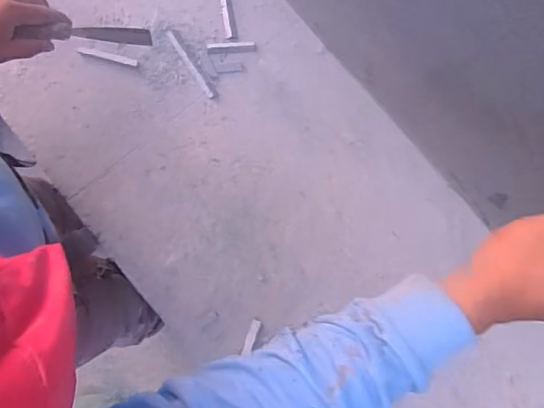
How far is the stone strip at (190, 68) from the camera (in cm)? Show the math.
Endpoints: (166, 29), (215, 100)
Actual size ≈ 12.2 cm
Size in pixels = sqrt((215 - 166)^2 + (100 - 29)^2) = 86 px
Focal length ≈ 500 px
Depth = focal length * actual size / size in pixels = 500 * 12.2 / 86 = 70.9 cm
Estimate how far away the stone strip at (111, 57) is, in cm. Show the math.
Endpoints: (76, 49), (139, 65)
Actual size ≈ 9.4 cm
Size in pixels = sqrt((139 - 76)^2 + (65 - 49)^2) = 65 px
Depth = focal length * actual size / size in pixels = 500 * 9.4 / 65 = 72.3 cm
